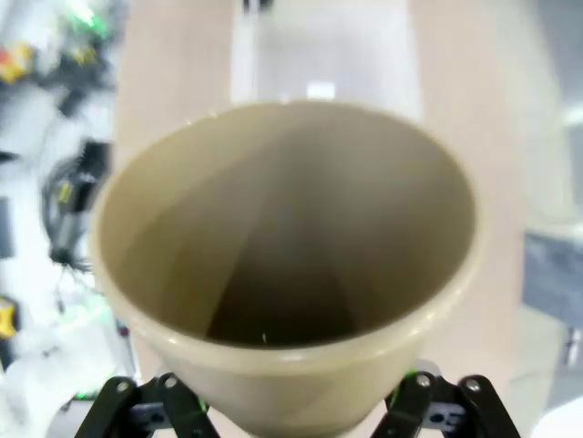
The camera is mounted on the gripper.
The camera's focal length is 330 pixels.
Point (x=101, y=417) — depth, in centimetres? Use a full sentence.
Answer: The depth of point (x=101, y=417) is 7.1 centimetres.
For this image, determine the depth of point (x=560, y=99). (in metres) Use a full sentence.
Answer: The depth of point (x=560, y=99) is 0.426 metres.
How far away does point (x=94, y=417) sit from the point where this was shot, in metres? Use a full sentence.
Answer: In camera coordinates, point (x=94, y=417) has a depth of 0.071 metres.
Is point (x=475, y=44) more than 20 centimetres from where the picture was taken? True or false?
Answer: True
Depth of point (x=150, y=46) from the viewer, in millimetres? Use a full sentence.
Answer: Point (x=150, y=46) lies at roughly 412 millimetres from the camera.
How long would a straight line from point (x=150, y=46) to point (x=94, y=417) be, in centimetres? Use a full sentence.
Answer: The real-world distance between point (x=150, y=46) and point (x=94, y=417) is approximately 49.9 centimetres.
